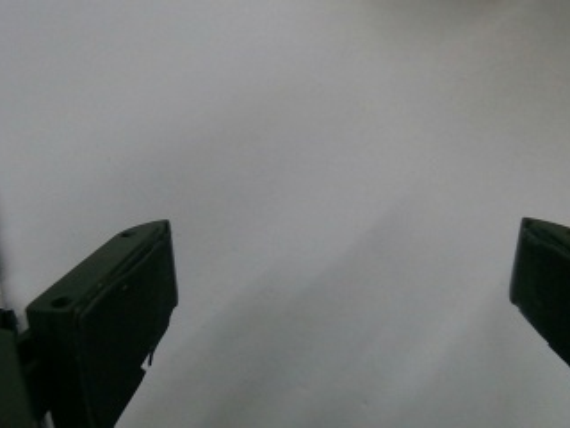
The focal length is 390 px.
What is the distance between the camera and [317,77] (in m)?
0.187

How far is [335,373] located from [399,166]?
8.7 cm

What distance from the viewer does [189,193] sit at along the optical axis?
0.519ft

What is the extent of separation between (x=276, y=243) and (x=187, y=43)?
121 millimetres

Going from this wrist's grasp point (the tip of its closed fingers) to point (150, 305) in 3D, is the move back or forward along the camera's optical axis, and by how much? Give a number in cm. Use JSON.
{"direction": "back", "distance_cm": 3.1}

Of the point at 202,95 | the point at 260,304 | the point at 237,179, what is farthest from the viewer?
the point at 202,95

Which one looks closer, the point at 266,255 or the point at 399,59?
the point at 266,255

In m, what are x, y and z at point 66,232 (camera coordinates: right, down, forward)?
(-0.083, 0.007, 0.151)

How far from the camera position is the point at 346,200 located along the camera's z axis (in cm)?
15.5

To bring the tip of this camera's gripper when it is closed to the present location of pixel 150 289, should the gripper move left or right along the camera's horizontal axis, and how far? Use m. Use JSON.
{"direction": "left", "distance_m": 0.043}

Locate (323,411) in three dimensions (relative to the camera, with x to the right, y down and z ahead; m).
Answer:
(0.012, 0.062, 0.120)

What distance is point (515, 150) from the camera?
6.47 inches

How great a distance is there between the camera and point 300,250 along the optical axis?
0.477ft

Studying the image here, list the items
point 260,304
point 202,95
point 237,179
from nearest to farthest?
point 260,304, point 237,179, point 202,95

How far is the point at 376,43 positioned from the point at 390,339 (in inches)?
5.83

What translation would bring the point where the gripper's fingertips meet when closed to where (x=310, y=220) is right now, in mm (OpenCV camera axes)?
(-5, -5, 38)

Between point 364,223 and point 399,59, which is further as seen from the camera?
point 399,59

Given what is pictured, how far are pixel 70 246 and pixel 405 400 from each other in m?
0.130

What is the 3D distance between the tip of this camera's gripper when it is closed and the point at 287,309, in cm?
3.7

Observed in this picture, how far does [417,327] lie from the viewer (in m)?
0.131

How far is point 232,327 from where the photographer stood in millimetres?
133

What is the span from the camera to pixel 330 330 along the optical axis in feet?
0.431

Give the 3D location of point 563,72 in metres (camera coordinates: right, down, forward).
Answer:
(0.140, -0.071, 0.186)

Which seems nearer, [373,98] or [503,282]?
[503,282]

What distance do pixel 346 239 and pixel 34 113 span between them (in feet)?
0.497

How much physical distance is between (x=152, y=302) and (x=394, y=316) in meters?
0.084

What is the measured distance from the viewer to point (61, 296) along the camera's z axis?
6.4 cm
